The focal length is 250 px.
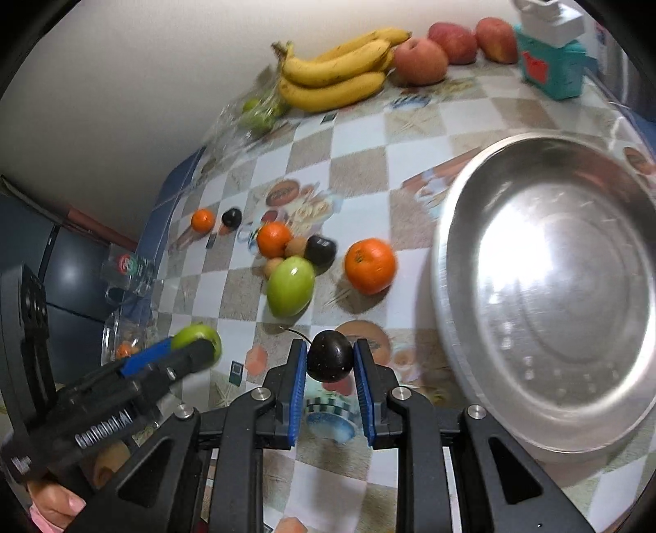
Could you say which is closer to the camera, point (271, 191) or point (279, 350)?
point (279, 350)

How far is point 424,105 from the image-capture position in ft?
0.720

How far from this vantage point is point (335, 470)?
0.157 m

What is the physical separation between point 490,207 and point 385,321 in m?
0.119

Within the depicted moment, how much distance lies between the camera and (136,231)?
1.073 m

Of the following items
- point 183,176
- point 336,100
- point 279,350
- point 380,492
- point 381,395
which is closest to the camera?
point 381,395

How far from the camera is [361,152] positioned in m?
0.242

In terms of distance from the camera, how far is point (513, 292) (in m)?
0.137

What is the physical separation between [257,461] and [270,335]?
0.183 metres

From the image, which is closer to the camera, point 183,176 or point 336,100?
point 336,100

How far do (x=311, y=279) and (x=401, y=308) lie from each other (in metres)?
0.074

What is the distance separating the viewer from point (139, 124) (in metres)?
0.440

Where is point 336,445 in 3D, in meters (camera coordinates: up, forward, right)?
(-0.126, 0.164, 0.008)

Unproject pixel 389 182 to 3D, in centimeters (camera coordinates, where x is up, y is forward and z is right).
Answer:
(9.2, 21.4, 5.8)

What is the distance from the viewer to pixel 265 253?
9.13 inches

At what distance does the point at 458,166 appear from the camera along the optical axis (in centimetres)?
18.3

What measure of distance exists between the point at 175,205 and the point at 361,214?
48.0 centimetres

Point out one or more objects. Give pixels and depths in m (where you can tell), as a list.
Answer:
- dark plum [330,362]: 0.116 m
- bowl [545,295]
